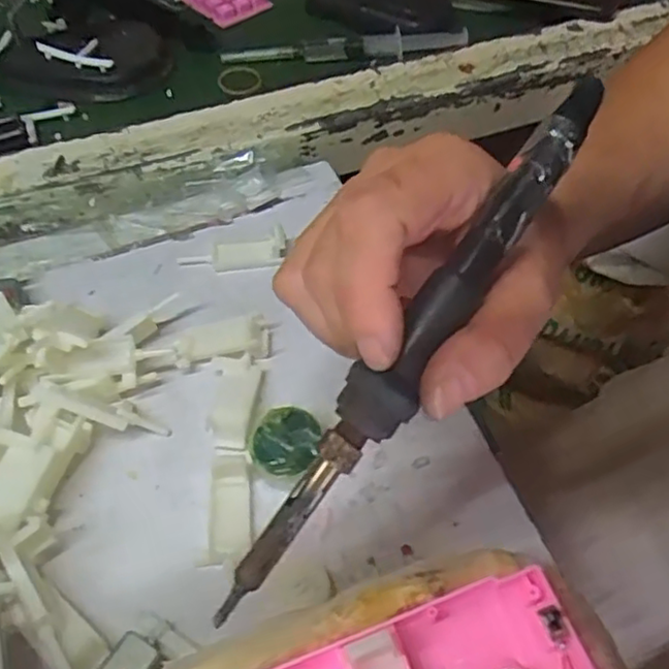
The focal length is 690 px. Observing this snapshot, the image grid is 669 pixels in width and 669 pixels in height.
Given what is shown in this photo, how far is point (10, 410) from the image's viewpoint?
0.30m

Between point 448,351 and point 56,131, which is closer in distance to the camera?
point 448,351

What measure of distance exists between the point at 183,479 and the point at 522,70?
347mm

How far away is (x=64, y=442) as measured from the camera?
293mm

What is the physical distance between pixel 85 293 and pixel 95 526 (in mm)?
133

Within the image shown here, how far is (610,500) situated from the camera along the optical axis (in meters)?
0.35

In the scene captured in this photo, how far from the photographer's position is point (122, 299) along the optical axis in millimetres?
367

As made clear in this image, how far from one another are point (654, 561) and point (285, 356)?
207 mm

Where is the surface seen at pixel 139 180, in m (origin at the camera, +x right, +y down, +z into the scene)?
(-0.115, -0.091, 0.402)

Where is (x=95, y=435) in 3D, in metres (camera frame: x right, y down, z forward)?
(-0.108, 0.045, 0.313)

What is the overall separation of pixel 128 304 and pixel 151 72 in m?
0.19

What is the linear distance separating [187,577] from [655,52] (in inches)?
13.58

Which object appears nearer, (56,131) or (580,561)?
(580,561)

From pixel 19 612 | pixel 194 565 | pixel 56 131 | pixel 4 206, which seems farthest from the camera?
pixel 56 131

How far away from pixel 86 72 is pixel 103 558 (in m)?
0.32

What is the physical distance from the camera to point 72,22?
0.49 meters

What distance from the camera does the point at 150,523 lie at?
0.29m

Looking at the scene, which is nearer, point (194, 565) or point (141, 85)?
point (194, 565)

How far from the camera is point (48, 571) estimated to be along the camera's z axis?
0.28 meters

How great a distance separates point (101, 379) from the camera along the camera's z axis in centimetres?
31.4

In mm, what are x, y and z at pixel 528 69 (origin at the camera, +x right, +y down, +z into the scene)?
(132, -180, 460)

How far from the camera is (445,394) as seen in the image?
0.19 metres

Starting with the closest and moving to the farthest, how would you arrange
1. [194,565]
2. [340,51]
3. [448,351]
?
[448,351], [194,565], [340,51]
